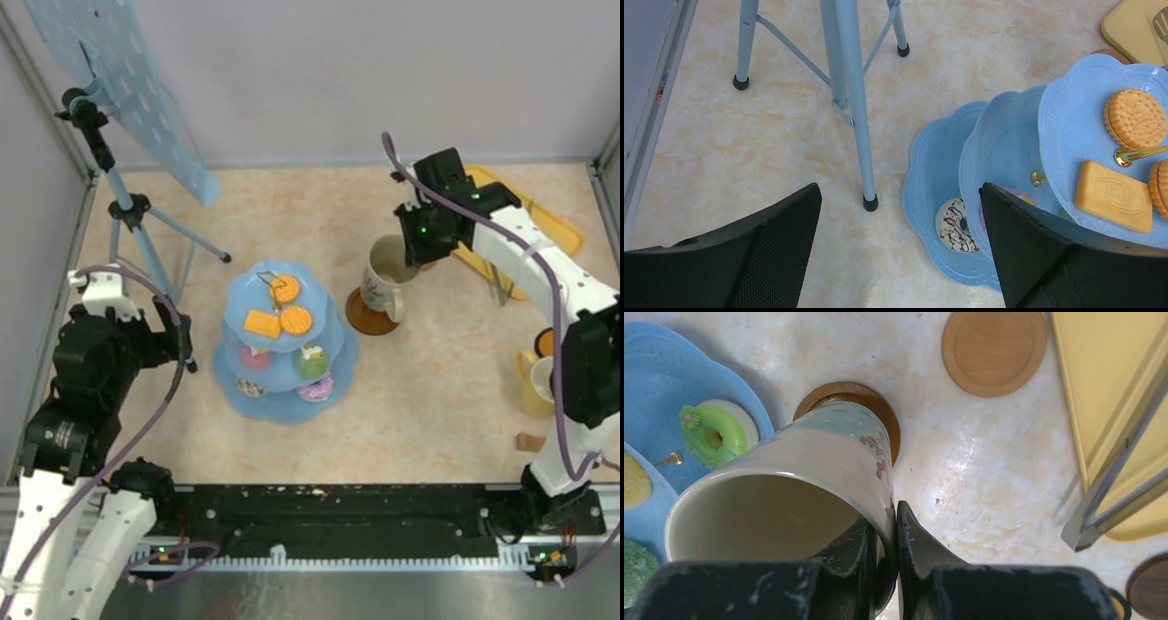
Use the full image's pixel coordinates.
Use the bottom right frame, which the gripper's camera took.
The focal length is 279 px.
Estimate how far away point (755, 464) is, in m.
0.096
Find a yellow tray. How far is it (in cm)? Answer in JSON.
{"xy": [1111, 389], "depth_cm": 25.1}
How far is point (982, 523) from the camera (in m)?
0.302
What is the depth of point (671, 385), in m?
0.276
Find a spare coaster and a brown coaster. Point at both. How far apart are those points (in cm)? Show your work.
Spare coaster: pixel (995, 350), depth ≈ 24.6 cm
Brown coaster: pixel (880, 408), depth ≈ 26.5 cm
Gap across the image ≈ 11.3 cm
Depth gap = 26.5 - 24.6 = 1.9 cm
Total distance = √(gap across the image² + depth gap²) = √(11.3² + 1.9²) = 11.5 cm
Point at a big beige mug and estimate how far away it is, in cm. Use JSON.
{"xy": [784, 472], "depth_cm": 9.2}
